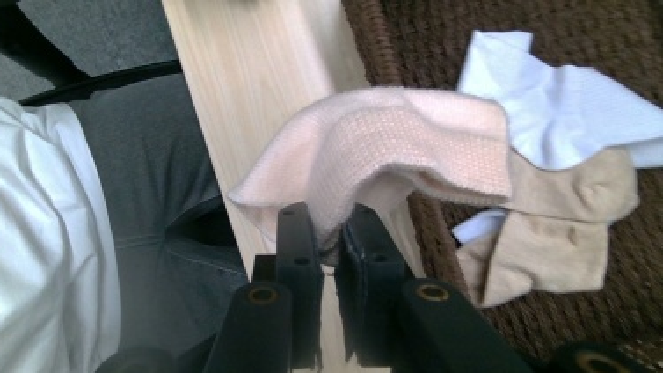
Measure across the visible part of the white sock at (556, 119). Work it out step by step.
Physical size ≈ 8.6 cm
Edge pixels: (533, 163), (585, 67)
Size in the image = √((585 − 533)² + (163 − 67)²) = 109 px
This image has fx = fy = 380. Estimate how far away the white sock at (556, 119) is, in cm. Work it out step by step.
Distance from the camera = focal length × physical size / size in the image = 380 × 8.6 / 109 = 30.0 cm
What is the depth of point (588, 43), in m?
0.324
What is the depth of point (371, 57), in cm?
27.9
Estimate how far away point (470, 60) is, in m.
0.323
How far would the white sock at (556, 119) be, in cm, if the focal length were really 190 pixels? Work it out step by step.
Distance from the camera = focal length × physical size / size in the image = 190 × 8.6 / 109 = 15.0 cm
